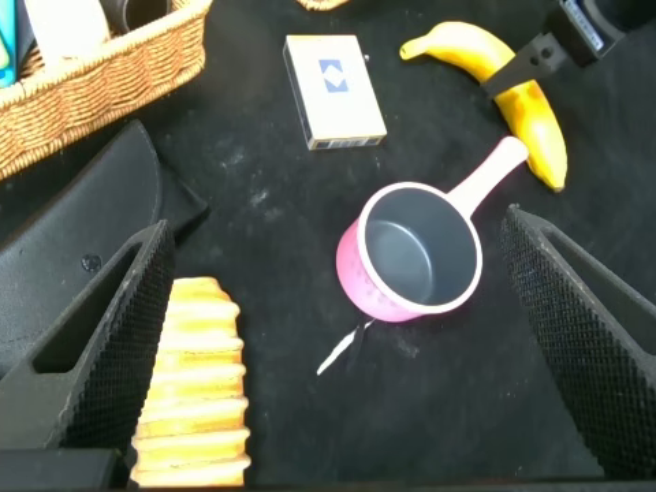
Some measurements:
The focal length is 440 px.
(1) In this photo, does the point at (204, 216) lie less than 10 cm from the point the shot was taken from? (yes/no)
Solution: No
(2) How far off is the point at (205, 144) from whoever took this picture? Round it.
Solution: 32 cm
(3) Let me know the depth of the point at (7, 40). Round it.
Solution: 26 cm
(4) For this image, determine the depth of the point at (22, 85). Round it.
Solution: 22 cm
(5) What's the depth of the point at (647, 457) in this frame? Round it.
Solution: 7 cm
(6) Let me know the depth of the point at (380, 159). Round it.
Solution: 36 cm
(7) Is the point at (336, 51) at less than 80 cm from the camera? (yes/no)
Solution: Yes
